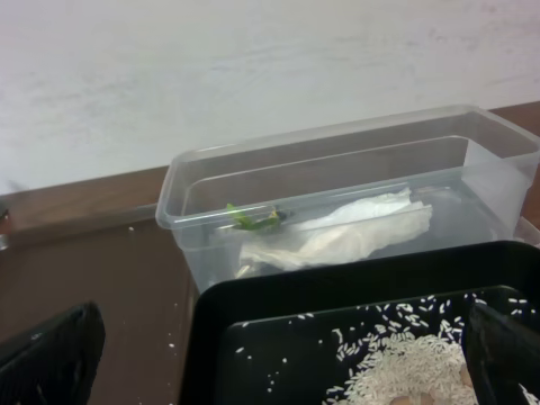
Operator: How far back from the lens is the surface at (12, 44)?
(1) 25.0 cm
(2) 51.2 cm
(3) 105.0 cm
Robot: 2
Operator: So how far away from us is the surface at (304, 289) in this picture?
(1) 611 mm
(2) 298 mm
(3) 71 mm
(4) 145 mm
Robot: 2
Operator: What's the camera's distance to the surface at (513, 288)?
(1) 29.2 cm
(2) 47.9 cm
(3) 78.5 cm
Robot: 1
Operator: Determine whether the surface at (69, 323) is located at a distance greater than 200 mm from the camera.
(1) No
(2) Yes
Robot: 1
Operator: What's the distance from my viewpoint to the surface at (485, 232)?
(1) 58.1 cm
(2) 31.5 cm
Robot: 2
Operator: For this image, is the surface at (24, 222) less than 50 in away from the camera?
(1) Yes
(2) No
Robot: 1
